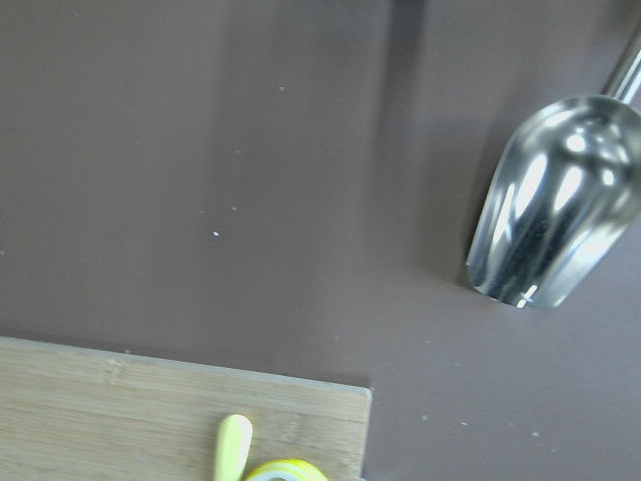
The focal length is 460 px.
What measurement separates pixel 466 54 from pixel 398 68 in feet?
0.167

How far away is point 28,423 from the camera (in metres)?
0.335

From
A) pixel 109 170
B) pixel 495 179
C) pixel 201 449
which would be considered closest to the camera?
pixel 495 179

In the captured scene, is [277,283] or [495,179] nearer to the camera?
[495,179]

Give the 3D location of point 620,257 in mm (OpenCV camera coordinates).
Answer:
(217, 13, 336)

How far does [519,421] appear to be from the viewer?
13.32 inches

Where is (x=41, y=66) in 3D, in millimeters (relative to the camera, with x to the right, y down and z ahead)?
(-217, -133, 356)

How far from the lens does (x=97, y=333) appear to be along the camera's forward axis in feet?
1.156

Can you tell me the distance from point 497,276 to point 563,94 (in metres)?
0.142

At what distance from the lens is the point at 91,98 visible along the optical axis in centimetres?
35.4

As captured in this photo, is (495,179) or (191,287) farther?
(191,287)

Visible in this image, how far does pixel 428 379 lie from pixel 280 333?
0.114 m

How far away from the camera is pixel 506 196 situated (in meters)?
0.313

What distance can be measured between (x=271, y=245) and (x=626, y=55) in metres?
0.268

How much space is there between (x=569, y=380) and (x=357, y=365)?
15.5 centimetres

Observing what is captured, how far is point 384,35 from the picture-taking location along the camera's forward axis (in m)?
0.345

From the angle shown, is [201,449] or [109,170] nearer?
[201,449]

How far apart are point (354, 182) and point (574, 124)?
0.495 ft

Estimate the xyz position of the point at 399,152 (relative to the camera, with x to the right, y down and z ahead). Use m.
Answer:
(0.057, -0.064, 0.343)

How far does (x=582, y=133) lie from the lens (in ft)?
1.001

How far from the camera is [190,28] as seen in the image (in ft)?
1.153

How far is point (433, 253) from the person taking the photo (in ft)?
1.121

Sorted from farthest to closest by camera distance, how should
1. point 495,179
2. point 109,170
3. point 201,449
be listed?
point 109,170 → point 201,449 → point 495,179
